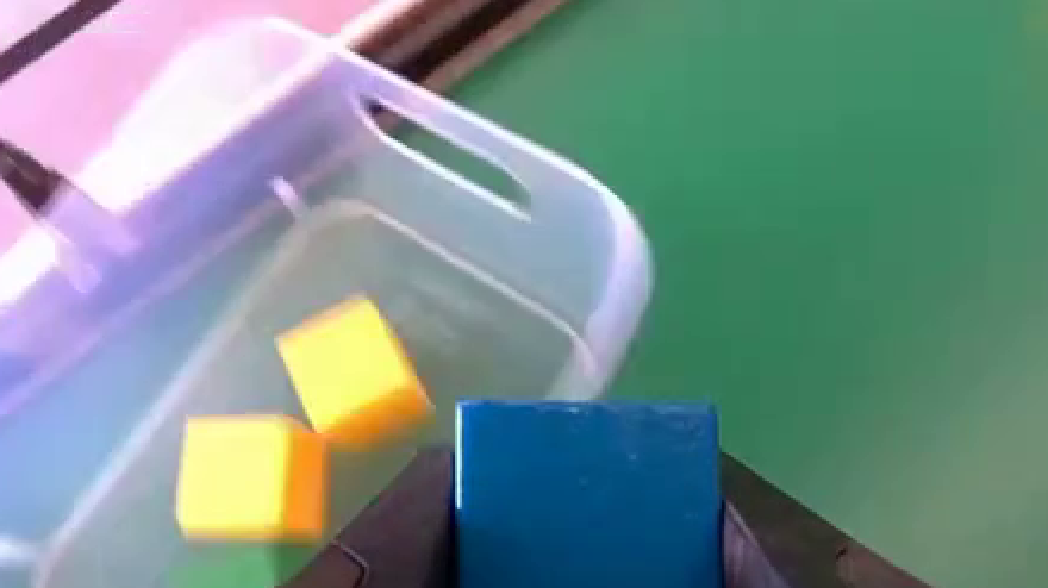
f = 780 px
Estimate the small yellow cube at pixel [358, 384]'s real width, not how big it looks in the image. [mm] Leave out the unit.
31
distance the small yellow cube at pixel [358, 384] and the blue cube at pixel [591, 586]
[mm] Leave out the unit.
140
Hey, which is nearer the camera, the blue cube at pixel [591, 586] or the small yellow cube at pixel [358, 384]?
blue cube
